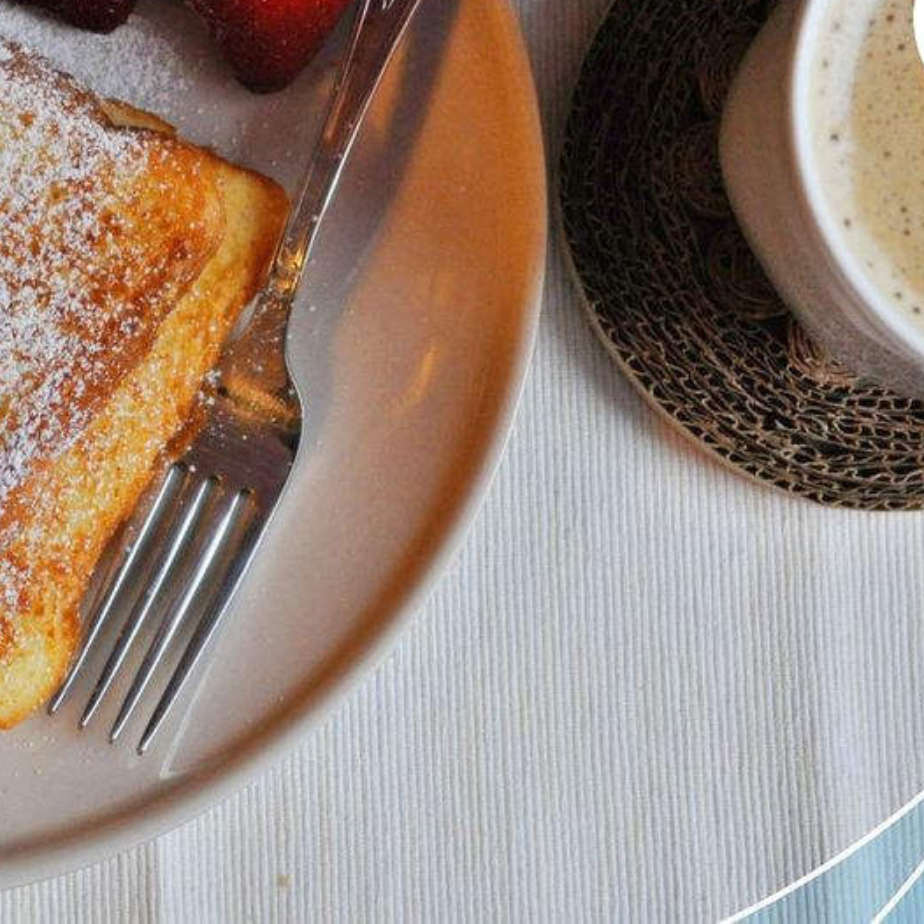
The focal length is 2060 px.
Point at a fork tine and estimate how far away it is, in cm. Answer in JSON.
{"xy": [209, 617], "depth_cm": 31.7}
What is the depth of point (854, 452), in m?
0.333
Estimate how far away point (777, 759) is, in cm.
34.4
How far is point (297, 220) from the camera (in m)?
0.320
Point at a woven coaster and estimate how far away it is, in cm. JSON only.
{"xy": [708, 264], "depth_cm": 32.5}
